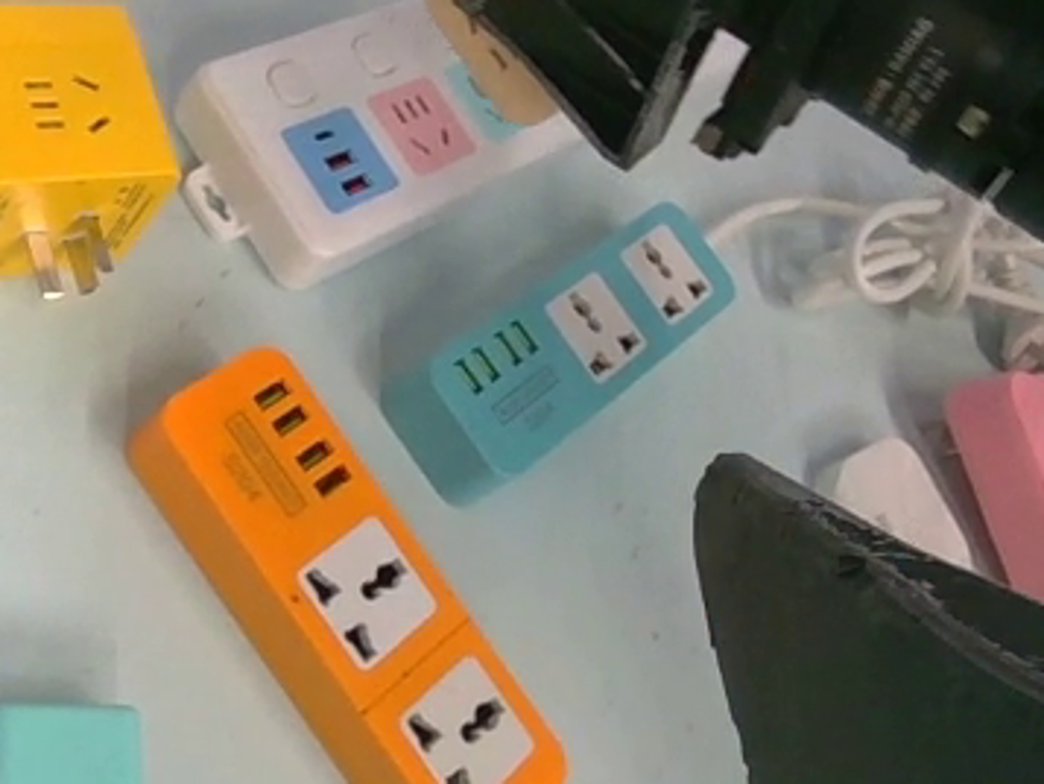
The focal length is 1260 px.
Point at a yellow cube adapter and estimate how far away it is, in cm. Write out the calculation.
Pixel: (39, 144)
Endpoints: (39, 4), (39, 288)
Apparent size = 288 - 4 = 284 px
True size: about 8.0 cm
Depth = focal length * true size / apparent size = 1260 * 8.0 / 284 = 35.5 cm
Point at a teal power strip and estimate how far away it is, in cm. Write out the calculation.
Pixel: (562, 349)
Endpoints: (527, 297), (601, 410)
Apparent size = sqrt((601 - 527)^2 + (410 - 297)^2) = 135 px
True size: about 4.6 cm
Depth = focal length * true size / apparent size = 1260 * 4.6 / 135 = 42.9 cm
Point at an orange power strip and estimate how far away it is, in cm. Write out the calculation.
Pixel: (247, 463)
Endpoints: (277, 671), (430, 564)
Apparent size = sqrt((430 - 277)^2 + (671 - 564)^2) = 187 px
True size: about 5.4 cm
Depth = focal length * true size / apparent size = 1260 * 5.4 / 187 = 36.4 cm
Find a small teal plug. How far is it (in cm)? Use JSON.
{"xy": [57, 770], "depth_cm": 30.5}
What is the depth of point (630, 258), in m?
0.475
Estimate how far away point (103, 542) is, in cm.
36.3
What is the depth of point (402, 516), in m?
0.416
